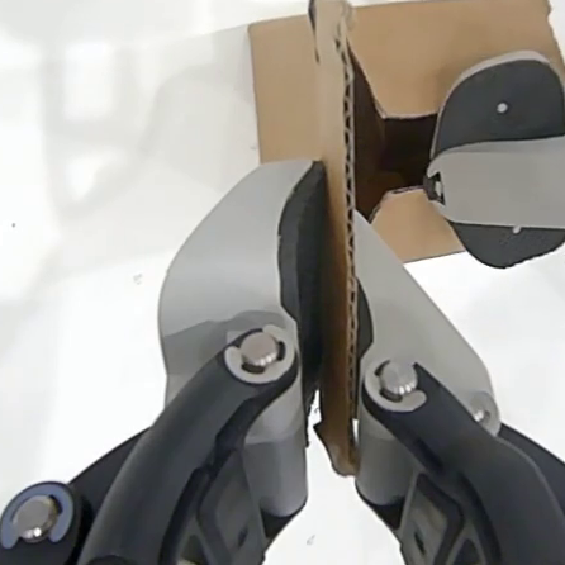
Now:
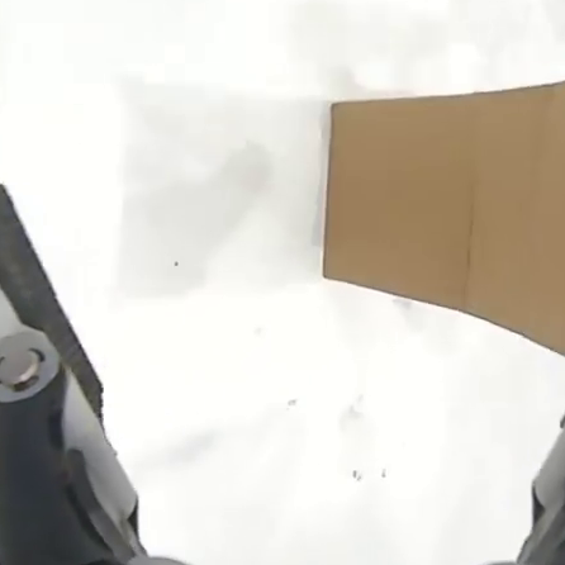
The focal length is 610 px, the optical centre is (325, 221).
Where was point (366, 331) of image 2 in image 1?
hidden
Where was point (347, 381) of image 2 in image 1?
hidden
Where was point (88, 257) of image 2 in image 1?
out of view
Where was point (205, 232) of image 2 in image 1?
[34, 187]
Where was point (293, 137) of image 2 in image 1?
[125, 62]
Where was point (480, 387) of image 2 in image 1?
[486, 298]
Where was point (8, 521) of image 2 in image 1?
on the gripper
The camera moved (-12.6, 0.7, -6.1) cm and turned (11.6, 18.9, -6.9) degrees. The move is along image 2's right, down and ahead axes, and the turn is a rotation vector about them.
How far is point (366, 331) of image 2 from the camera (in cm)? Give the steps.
In image 1: hidden, so can't triangulate
Estimated depth ≈ 30.2 cm
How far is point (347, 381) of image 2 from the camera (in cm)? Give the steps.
In image 1: hidden, so can't triangulate
Estimated depth ≈ 29.7 cm
